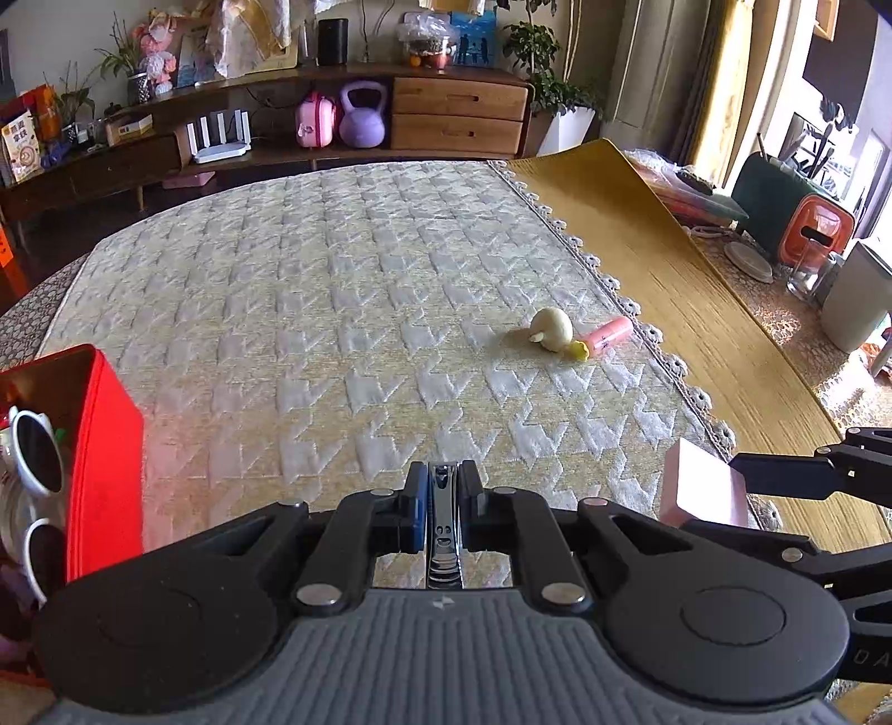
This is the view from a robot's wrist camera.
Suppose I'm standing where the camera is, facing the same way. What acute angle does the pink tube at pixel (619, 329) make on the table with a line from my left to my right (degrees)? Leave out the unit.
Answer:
35
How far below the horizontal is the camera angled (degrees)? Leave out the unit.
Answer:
47
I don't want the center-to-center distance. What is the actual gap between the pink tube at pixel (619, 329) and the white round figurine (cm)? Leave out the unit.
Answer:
0.9
